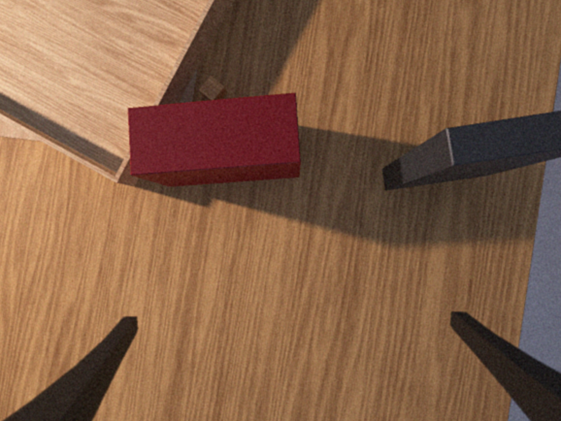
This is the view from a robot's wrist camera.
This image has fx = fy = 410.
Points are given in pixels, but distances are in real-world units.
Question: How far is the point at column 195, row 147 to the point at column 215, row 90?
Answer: 108 mm

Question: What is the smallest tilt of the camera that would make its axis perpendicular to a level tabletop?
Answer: 3°

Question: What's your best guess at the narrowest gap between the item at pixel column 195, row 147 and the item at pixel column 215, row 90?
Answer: 25 mm

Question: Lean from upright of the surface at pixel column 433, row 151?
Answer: 0°

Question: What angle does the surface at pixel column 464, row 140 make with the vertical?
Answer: 90°

